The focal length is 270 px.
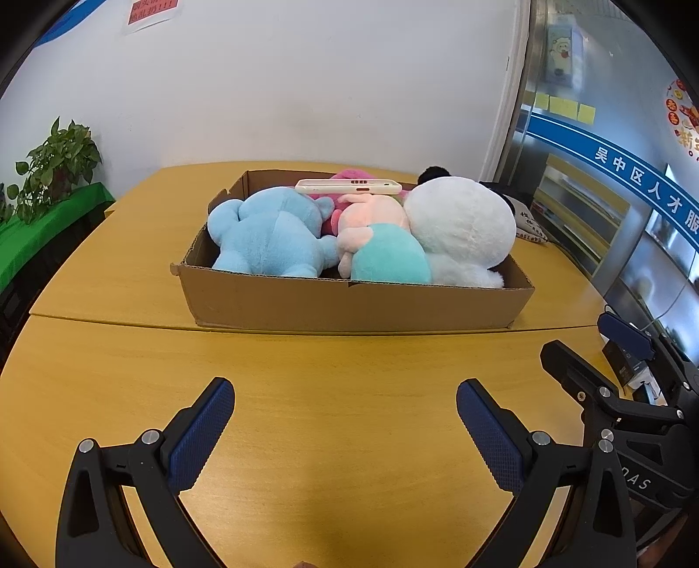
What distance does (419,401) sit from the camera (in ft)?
0.856

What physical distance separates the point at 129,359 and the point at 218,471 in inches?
6.82

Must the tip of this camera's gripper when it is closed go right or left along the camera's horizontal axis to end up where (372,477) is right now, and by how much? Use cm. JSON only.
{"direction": "right", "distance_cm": 2.3}

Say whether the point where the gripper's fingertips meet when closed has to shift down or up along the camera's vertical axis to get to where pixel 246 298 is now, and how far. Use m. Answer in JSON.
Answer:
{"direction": "up", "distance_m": 0.038}

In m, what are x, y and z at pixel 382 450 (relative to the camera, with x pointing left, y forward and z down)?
(-0.033, 0.218, 0.136)

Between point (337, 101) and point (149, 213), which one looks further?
point (337, 101)

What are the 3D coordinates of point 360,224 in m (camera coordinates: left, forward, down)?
(-0.017, 0.312, -0.092)

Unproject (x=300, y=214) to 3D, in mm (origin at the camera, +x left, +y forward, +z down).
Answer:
(57, 320, -108)

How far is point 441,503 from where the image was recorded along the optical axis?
0.180 meters

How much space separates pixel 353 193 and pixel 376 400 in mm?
258

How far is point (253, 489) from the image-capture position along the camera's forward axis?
174mm

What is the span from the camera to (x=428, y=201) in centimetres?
30.9

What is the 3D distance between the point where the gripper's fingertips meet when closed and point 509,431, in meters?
0.082

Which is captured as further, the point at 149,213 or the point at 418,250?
the point at 149,213

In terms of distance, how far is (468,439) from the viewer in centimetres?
23.1

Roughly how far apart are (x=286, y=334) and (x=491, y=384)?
25.6 centimetres

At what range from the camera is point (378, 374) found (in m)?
0.281

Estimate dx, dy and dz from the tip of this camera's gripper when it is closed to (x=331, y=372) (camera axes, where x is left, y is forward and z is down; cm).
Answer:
(1.5, 14.4, 3.9)

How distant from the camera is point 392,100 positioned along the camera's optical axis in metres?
0.748

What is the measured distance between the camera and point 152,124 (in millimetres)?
642

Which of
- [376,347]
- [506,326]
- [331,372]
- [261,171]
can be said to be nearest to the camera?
[331,372]

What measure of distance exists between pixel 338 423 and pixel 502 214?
1.016ft

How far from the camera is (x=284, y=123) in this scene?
0.774 m

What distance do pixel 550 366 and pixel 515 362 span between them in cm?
24.3

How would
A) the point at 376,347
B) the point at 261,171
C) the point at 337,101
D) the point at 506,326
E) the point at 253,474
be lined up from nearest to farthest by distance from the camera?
the point at 253,474, the point at 376,347, the point at 506,326, the point at 261,171, the point at 337,101

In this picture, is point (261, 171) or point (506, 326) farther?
point (261, 171)

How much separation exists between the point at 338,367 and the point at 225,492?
0.173m
